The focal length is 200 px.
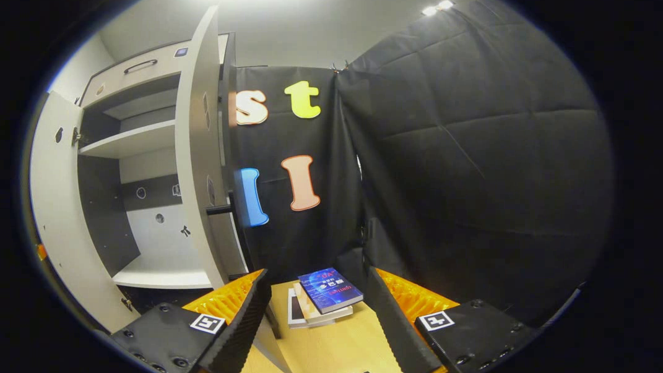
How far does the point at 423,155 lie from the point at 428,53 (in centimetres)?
45.8

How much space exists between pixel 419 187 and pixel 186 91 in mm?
780

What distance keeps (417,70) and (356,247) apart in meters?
1.063

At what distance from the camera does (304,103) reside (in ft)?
3.399

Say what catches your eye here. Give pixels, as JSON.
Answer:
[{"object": "cabinet", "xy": [131, 141]}, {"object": "wooden floor", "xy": [322, 357]}]

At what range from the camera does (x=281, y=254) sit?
987 mm

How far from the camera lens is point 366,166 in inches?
40.09

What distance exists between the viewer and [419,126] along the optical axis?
0.661 m

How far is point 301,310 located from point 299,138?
3.083 feet

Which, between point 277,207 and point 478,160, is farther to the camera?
point 277,207

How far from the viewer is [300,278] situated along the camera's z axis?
0.773 meters

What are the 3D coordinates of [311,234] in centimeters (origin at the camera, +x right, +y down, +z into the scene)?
(-10.9, 30.8, 107.5)

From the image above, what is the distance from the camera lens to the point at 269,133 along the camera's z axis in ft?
3.112

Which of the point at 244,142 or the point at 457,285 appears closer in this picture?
the point at 457,285

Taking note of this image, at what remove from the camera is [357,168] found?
1.091m

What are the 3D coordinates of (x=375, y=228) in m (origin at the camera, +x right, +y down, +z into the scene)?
(0.248, 0.266, 1.064)

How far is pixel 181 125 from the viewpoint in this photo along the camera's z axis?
135 millimetres

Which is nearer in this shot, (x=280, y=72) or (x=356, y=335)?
(x=356, y=335)
